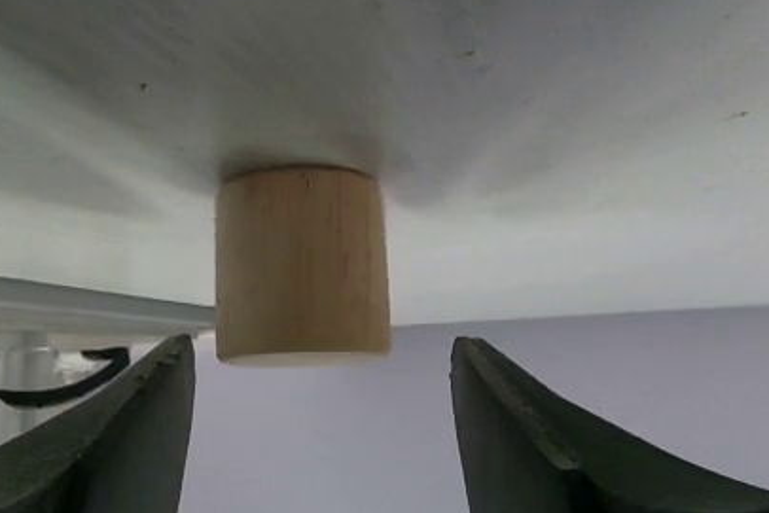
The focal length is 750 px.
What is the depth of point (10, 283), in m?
0.240
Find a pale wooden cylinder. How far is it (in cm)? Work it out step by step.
Pixel: (302, 260)
Edge pixels: (302, 165), (302, 362)
Size in pixels = 362 − 165 = 197 px
Physical size ≈ 3.0 cm
Depth = focal length × physical size / size in pixels = 750 × 3.0 / 197 = 11.4 cm
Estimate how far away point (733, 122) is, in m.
0.098
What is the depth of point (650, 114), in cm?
9.5
